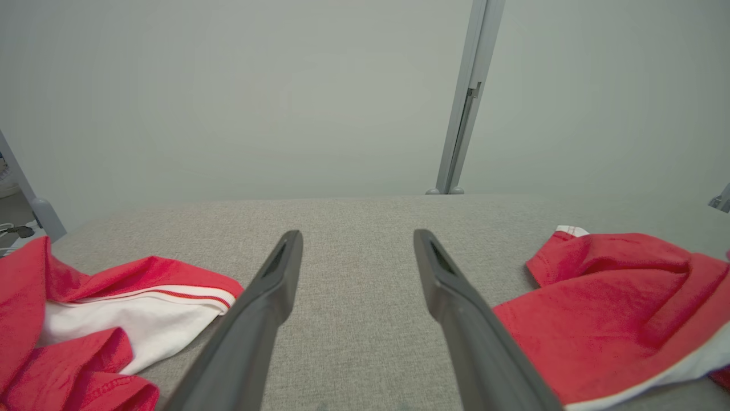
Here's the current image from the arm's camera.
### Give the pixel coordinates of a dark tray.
I don't see any dark tray in this image.

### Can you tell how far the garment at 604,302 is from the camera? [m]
approx. 0.202 meters

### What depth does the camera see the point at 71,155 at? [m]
approx. 0.573 meters

